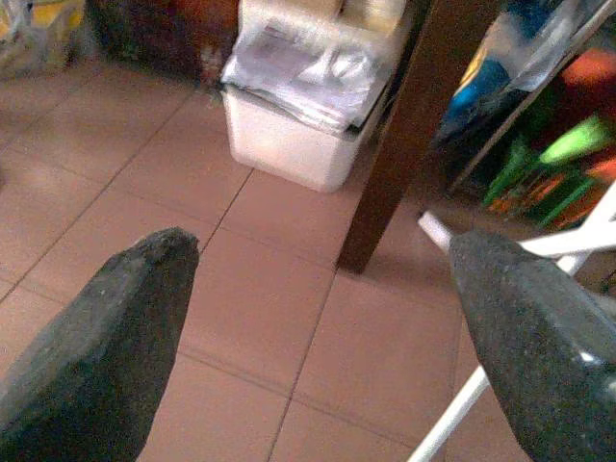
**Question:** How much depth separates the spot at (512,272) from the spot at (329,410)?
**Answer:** 62.8 cm

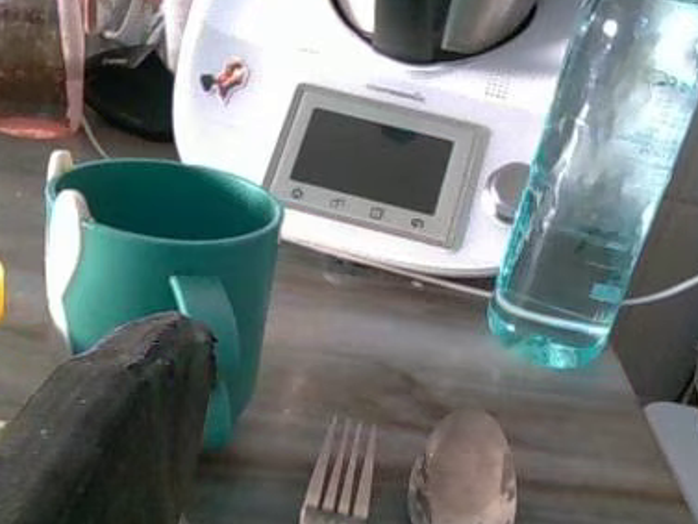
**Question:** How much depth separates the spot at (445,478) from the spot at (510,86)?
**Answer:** 20.7 cm

